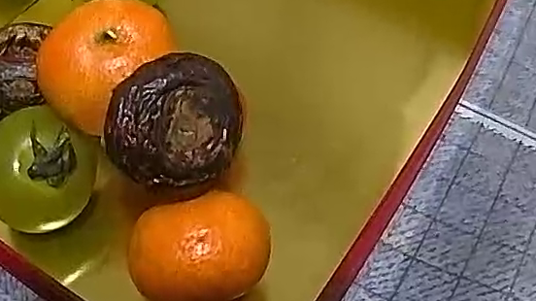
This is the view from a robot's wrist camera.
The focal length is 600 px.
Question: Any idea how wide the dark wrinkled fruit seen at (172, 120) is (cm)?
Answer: 3.3 cm

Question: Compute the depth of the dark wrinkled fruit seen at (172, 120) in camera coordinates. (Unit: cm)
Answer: 13.5 cm

